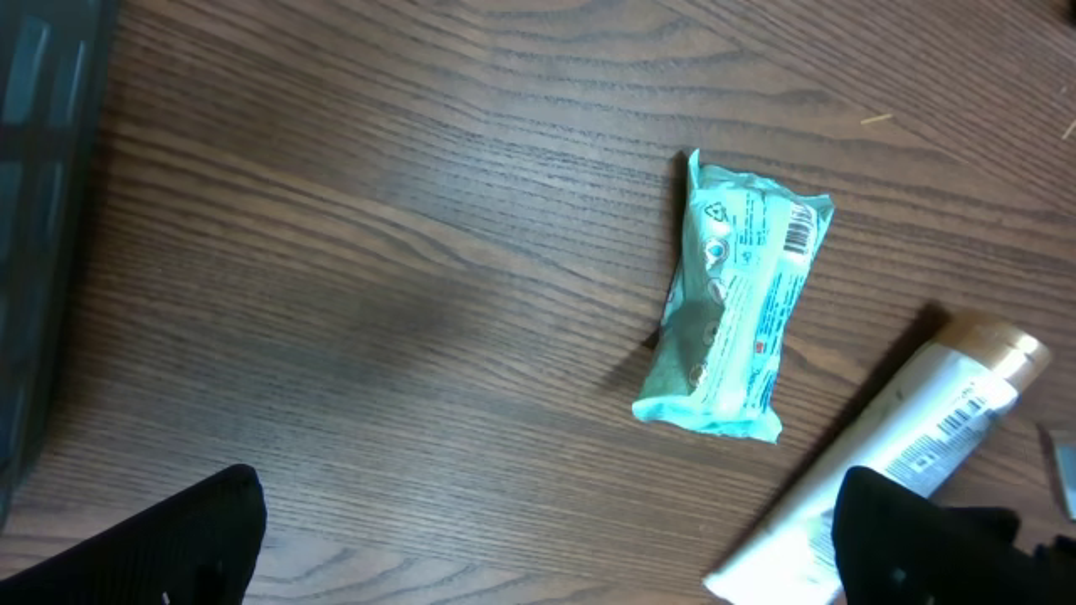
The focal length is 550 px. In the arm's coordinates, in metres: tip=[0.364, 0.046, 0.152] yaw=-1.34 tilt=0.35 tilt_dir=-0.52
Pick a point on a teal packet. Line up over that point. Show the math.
Teal packet: at (757, 226)
Spot straight below the gripper: (453, 308)
Gap right in the picture ≈ 0.131 m
Gap up in the picture ≈ 0.038 m
Picture right, in the arm's axes = (cos(yaw), sin(yaw)) = (cos(-1.34), sin(-1.34)) = (0.229, -0.973)
Picture up, in the arm's axes = (-sin(yaw), cos(yaw)) = (0.973, 0.229)
Move = gap right · picture right + gap up · picture up = 0.131 · (0.229, -0.973) + 0.038 · (0.973, 0.229) = (0.067, -0.119) m
Goal = tip + move = (0.364, 0.046) + (0.067, -0.119) = (0.431, -0.073) m
Length of the move = √(0.067² + (-0.119)²) = 0.137 m
Already lined up (within 0.02 m)? 0.137 ≥ 0.02, so no
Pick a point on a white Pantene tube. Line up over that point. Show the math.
White Pantene tube: at (917, 431)
Spot straight below the gripper: (453, 308)
Gap right in the picture ≈ 0.236 m
Gap up in the picture ≈ -0.069 m
Picture right, in the arm's axes = (cos(yaw), sin(yaw)) = (cos(-1.34), sin(-1.34)) = (0.229, -0.973)
Picture up, in the arm's axes = (-sin(yaw), cos(yaw)) = (0.973, 0.229)
Move = gap right · picture right + gap up · picture up = 0.236 · (0.229, -0.973) + (-0.069) · (0.973, 0.229) = (-0.013, -0.245) m
Goal = tip + move = (0.364, 0.046) + (-0.013, -0.245) = (0.351, -0.199) m
Length of the move = √((-0.013)² + (-0.245)²) = 0.245 m
Already lined up (within 0.02 m)? 0.245 ≥ 0.02, so no
